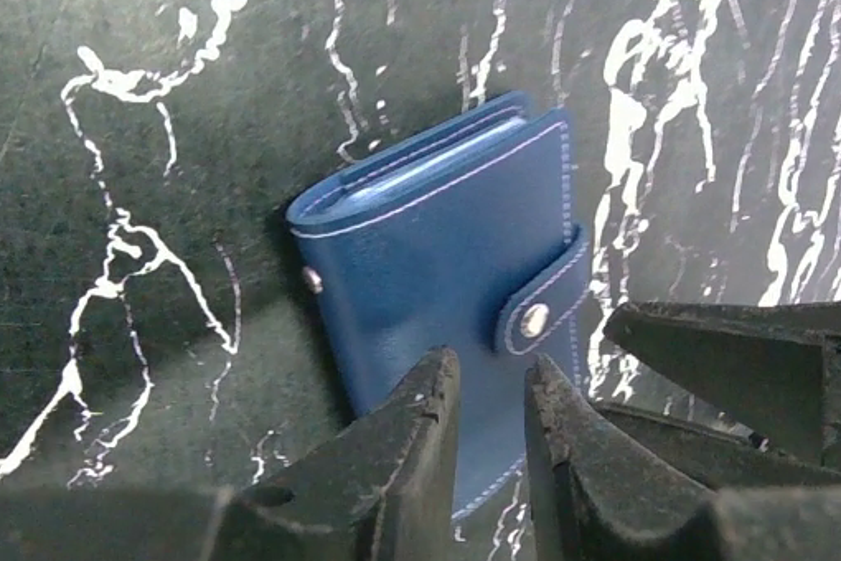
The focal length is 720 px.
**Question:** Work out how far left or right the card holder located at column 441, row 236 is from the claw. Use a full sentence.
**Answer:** The lateral move that lines the hand up with the card holder located at column 441, row 236 is 11 mm to the left.

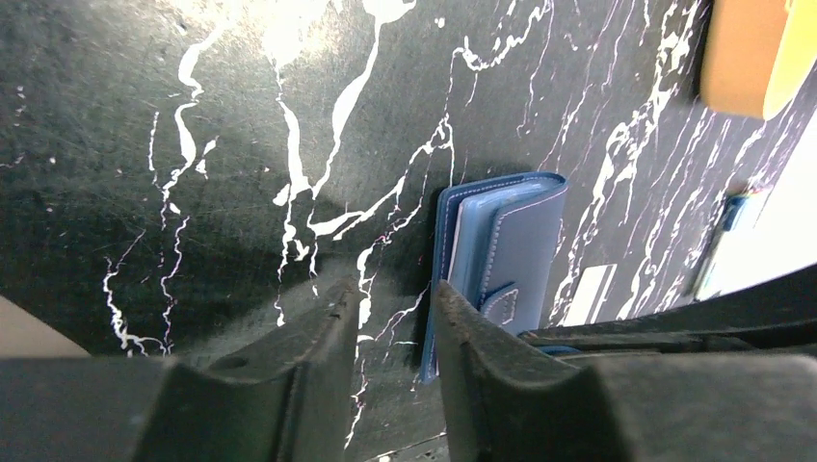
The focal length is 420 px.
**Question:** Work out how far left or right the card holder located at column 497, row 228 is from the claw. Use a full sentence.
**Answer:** The lateral move that lines the hand up with the card holder located at column 497, row 228 is 45 mm to the right.

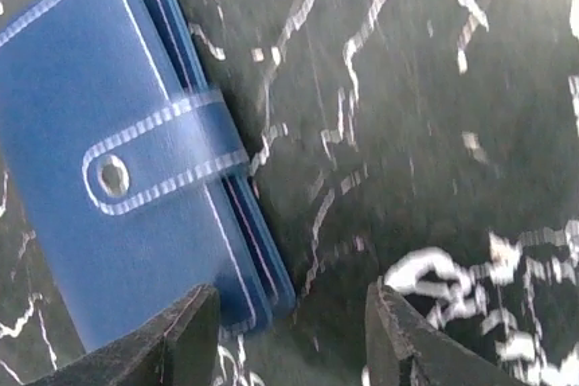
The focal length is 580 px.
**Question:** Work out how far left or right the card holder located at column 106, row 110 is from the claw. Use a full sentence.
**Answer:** The lateral move that lines the hand up with the card holder located at column 106, row 110 is 47 mm to the left.

